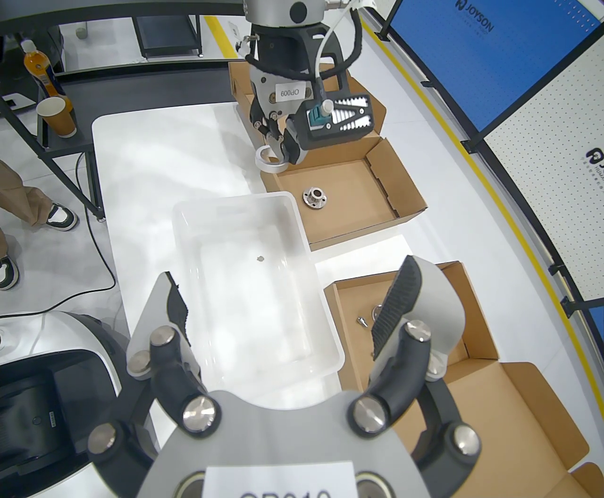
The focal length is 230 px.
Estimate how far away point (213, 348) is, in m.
0.365
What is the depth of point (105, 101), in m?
0.786
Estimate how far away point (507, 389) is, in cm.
38.3
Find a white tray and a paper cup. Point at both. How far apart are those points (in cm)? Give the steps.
White tray: at (261, 329), depth ~ 39.3 cm
Paper cup: at (51, 109), depth ~ 56.5 cm
Gap in the image plane ~ 79.4 cm
Depth gap = 56.5 - 39.3 = 17.2 cm
Total distance = sqrt(gap in the image plane**2 + depth gap**2) = sqrt(79.4**2 + 17.2**2) = 81.2 cm
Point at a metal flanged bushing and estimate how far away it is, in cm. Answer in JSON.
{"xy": [313, 196], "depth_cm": 49.4}
